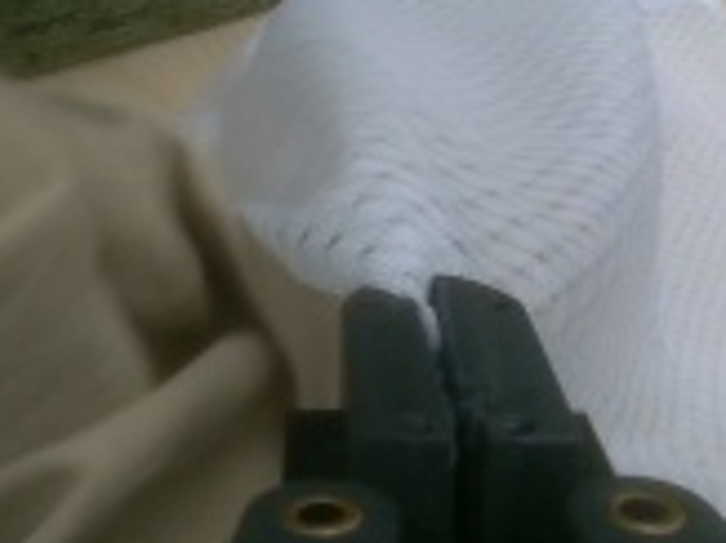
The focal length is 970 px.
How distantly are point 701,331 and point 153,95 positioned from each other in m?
0.210

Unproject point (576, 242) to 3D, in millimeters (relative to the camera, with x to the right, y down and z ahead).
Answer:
(35, -5, 161)

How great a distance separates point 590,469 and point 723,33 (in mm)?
354

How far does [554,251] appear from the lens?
6.13 inches

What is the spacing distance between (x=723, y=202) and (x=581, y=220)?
0.209m

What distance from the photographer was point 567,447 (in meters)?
0.080

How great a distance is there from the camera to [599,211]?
0.541ft

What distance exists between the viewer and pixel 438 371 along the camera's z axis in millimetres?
91

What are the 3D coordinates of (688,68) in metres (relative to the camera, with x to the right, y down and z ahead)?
(0.126, -0.078, 0.380)

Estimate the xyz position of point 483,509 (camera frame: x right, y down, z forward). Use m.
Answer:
(0.010, 0.019, 0.079)

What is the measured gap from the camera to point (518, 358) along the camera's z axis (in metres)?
0.092

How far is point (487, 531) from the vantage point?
0.256ft

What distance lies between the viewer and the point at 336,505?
0.072 m

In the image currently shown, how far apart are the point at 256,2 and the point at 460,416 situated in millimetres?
325

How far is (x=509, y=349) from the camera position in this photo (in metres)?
0.093

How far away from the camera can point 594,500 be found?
0.072 meters
